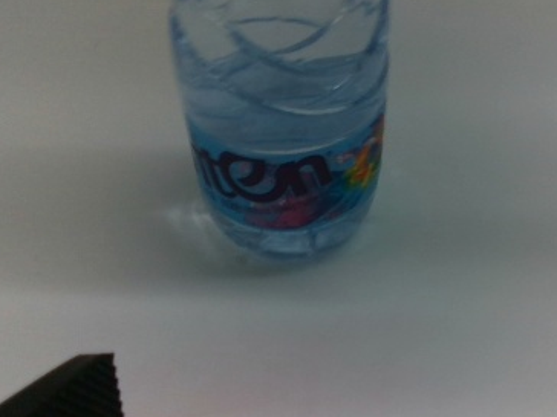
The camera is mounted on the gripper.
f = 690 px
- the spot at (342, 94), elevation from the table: 7 cm.
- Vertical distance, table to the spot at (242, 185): 4 cm.
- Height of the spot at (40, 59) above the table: 0 cm.
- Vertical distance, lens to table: 21 cm.
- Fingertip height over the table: 10 cm.
